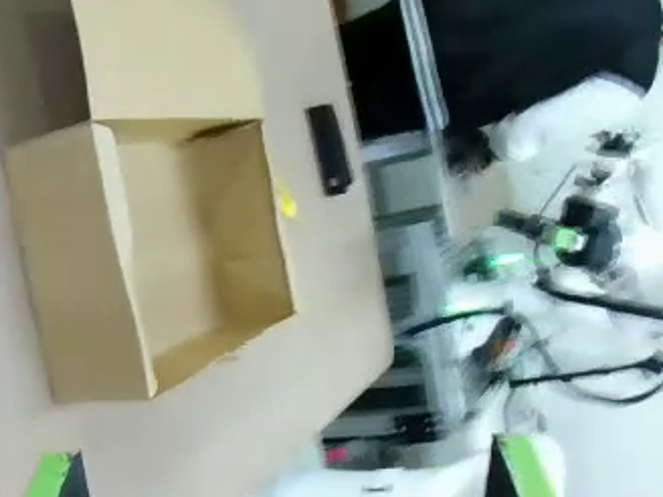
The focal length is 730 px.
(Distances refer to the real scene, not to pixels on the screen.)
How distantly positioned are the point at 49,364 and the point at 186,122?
0.698ft

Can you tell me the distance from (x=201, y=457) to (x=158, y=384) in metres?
0.181

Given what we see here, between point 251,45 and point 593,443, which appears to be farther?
point 593,443

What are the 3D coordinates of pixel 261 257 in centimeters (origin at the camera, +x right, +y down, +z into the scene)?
(-6.3, 0.8, 66.6)

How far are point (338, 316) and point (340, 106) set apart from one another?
31.1cm

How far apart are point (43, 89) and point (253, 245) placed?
24.5 centimetres

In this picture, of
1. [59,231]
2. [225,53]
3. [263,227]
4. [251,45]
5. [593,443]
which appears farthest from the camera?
[593,443]

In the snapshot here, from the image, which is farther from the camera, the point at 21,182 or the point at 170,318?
the point at 170,318

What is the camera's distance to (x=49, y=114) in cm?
50.8

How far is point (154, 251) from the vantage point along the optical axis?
60.5 cm

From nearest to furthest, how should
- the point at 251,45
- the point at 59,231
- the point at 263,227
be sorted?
the point at 59,231
the point at 263,227
the point at 251,45

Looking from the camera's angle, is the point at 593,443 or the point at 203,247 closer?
the point at 203,247

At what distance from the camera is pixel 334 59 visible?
1.048 metres

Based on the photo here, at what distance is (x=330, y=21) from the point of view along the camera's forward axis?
1.060 meters

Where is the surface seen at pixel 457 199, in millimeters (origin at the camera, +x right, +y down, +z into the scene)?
(363, -140, 2076)

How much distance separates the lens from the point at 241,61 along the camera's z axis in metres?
0.615

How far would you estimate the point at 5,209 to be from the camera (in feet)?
1.507

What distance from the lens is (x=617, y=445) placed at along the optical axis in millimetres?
3355

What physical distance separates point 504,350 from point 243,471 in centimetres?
174.1

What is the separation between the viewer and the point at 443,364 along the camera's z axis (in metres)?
1.927

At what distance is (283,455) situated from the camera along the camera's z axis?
0.767 metres

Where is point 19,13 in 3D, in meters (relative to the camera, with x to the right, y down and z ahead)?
(-0.228, -0.176, 0.488)

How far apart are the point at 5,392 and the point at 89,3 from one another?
0.261 metres
